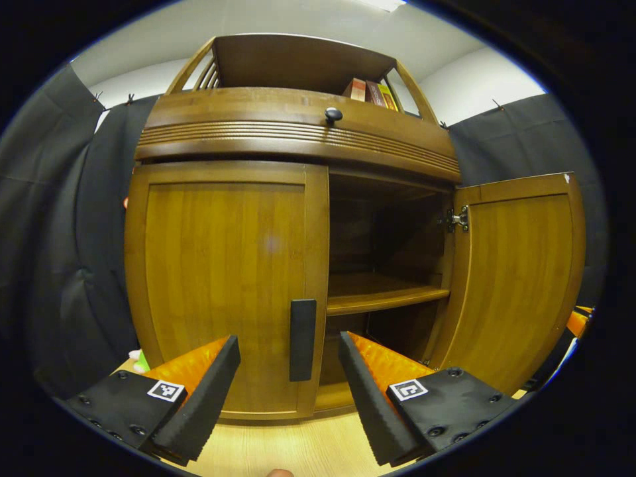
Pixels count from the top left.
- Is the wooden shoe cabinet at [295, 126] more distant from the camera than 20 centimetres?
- yes
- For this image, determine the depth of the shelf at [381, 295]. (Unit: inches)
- 16 inches
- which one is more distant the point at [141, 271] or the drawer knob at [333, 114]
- the drawer knob at [333, 114]
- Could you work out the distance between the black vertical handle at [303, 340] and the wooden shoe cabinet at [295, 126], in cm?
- 34 centimetres
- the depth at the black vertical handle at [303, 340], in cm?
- 27 centimetres
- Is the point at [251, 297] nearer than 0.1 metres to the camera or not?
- no
